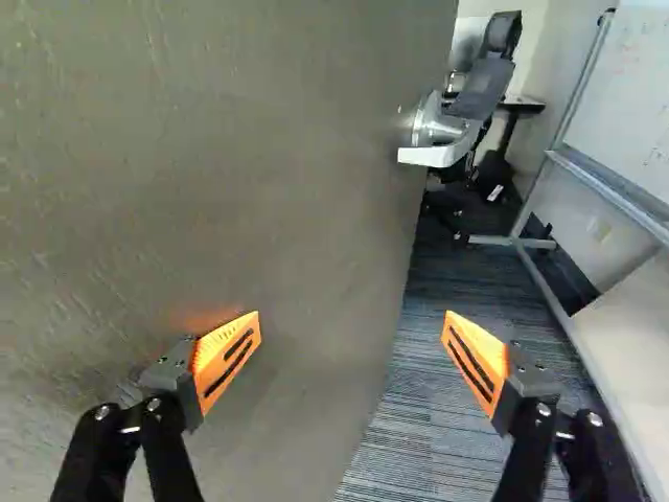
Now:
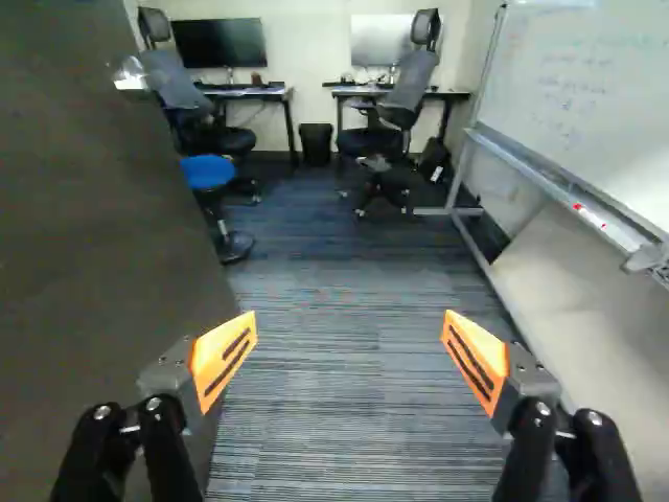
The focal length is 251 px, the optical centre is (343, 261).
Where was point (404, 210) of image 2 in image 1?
[457, 236]
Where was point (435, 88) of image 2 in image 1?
[503, 98]
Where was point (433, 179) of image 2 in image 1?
[490, 199]
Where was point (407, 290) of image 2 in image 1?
hidden
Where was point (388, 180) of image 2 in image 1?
[437, 198]
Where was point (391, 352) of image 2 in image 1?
[445, 425]
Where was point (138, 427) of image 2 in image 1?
on the gripper
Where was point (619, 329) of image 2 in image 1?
out of view
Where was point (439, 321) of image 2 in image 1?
hidden
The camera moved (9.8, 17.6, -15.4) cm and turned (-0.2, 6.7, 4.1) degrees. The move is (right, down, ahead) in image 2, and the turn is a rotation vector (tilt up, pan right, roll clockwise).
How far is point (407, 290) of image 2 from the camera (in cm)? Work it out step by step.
Same point in image 1: hidden, so can't triangulate
Estimated depth ≈ 143.3 cm
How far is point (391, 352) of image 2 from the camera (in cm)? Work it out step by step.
Same point in image 1: (445, 425)
Lens distortion: small
With the camera's turn undone = (445, 425) rotated by (0.2, -6.7, -4.1) degrees = (423, 411)
Shift in y = 411 − 352 = 59 px
Pixels from centre = 411 − 261 = 150 px
Depth = (focal length × move down − pixels from centre × move ahead) ÷ shift = (251 × 17.6 − 150 × (-15.4)) ÷ 59 = (4417.6 − (-2310)) ÷ 59 = 6727.6 ÷ 59 = 114.0 cm
